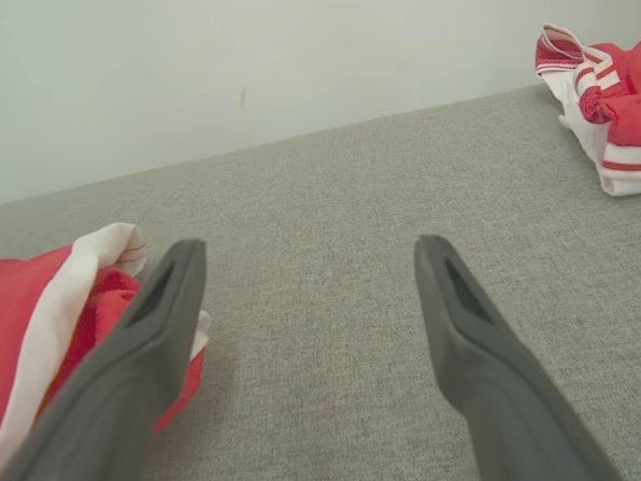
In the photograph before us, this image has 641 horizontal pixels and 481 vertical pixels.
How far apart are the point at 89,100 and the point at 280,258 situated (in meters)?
0.440

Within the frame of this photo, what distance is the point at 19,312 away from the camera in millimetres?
196

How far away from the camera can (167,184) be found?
1.343 ft

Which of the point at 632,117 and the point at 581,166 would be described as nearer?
the point at 632,117

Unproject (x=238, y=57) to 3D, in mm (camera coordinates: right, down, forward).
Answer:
(-89, -200, 573)

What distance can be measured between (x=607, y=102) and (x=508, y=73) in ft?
1.129

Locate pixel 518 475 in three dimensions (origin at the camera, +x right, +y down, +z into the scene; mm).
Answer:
(25, 30, 66)

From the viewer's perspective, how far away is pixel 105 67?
1.914 ft

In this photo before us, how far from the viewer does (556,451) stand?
0.216 ft

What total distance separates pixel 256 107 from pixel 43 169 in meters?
0.279

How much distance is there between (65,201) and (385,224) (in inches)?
11.24

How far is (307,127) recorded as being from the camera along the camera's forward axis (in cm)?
61.0

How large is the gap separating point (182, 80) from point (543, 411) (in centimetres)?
58.6

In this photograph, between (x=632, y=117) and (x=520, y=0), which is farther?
(x=520, y=0)

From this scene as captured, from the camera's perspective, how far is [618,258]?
0.223 meters

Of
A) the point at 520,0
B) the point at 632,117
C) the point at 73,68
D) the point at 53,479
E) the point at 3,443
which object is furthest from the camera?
the point at 73,68

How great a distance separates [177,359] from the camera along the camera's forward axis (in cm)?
9.2

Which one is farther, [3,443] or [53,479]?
[3,443]

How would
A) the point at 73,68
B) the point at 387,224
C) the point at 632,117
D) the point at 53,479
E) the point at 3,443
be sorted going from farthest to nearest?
the point at 73,68, the point at 387,224, the point at 632,117, the point at 3,443, the point at 53,479

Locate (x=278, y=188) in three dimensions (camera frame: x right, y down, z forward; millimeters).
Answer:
(-28, -35, 353)

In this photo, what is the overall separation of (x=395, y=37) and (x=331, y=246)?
361mm

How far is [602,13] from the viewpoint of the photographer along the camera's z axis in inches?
21.01

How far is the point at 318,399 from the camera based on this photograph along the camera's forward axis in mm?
203
